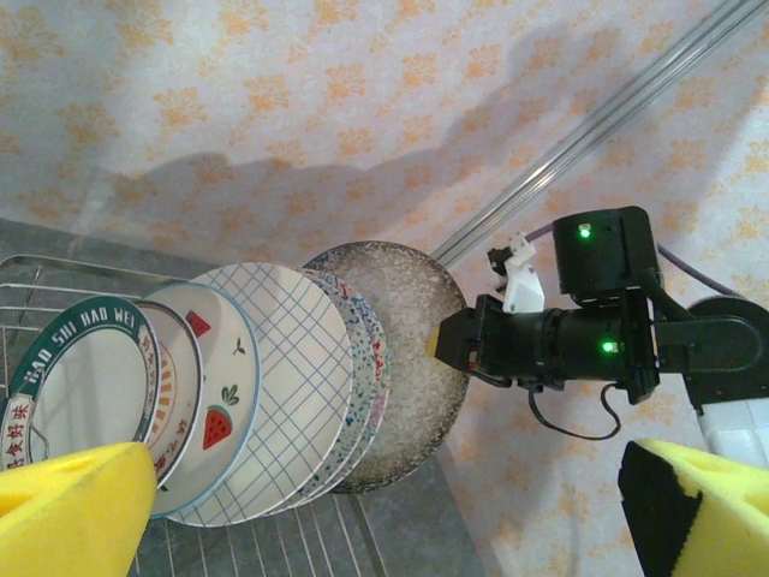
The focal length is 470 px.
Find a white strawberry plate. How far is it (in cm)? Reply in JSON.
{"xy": [209, 409], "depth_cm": 40.7}
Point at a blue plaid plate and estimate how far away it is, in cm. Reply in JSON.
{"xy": [294, 385], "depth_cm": 44.3}
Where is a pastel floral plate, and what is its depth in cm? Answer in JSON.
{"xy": [376, 361], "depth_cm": 46.4}
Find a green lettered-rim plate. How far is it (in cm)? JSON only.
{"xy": [72, 396], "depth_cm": 39.3}
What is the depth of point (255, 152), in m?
0.593
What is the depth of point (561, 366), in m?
0.361
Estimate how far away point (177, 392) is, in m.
0.385
